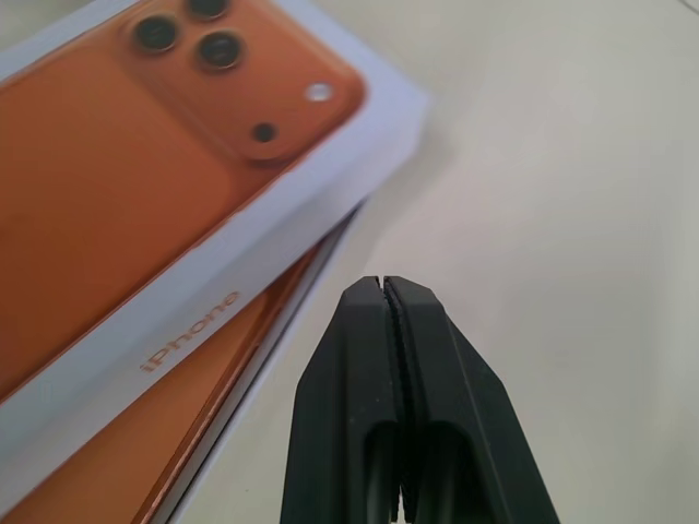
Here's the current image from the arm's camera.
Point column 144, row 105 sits 128 mm from the camera.
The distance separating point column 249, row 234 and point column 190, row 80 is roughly 54 mm.
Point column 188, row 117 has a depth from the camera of 128 mm.
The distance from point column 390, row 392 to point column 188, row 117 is 106 mm.
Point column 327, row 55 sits 138 mm from the camera.
